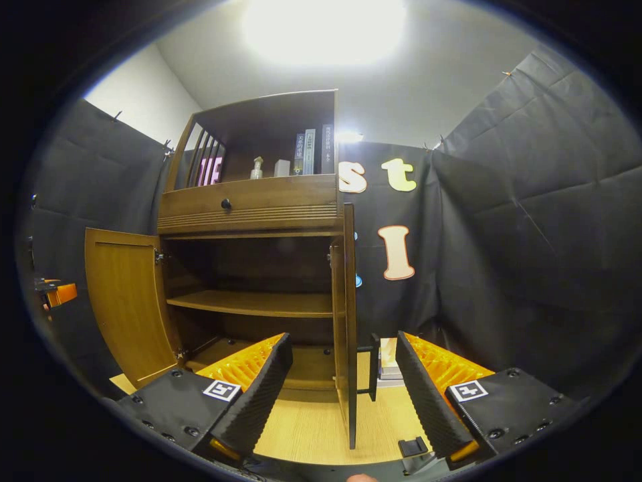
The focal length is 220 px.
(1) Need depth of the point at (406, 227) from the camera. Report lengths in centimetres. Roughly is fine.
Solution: 113 cm.
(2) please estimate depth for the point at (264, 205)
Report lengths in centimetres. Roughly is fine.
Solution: 51 cm.
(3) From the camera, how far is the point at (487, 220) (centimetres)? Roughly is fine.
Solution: 69 cm.
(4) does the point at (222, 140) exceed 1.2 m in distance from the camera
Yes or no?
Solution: No.
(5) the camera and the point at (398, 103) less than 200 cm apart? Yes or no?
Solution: Yes.
